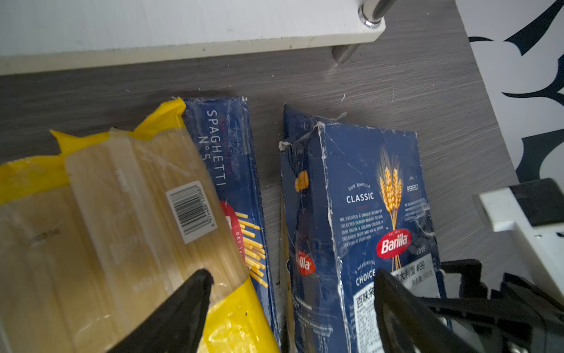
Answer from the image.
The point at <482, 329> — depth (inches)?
It's 5.0 inches away.
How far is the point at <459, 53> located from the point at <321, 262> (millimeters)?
It comes to 468 millimeters.
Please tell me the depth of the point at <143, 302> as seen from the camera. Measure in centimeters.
It's roughly 13.3 centimeters from the lens.
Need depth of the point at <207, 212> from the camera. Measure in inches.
Approximately 6.1 inches.
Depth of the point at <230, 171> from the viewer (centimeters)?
Maybe 18.6 centimeters.
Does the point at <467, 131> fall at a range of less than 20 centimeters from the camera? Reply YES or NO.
NO
